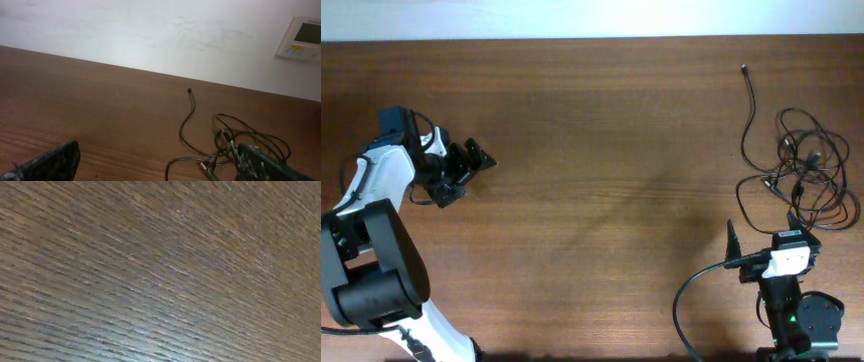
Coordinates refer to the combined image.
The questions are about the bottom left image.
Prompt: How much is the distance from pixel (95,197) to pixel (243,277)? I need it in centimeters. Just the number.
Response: 6.3

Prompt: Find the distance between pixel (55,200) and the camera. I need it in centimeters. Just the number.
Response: 10.3

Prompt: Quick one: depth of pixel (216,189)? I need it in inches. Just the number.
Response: 4.8

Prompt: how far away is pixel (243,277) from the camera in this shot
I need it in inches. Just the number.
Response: 5.4

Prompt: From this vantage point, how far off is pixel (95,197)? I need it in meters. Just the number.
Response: 0.107

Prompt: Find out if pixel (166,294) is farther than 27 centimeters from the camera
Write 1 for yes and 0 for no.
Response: 0

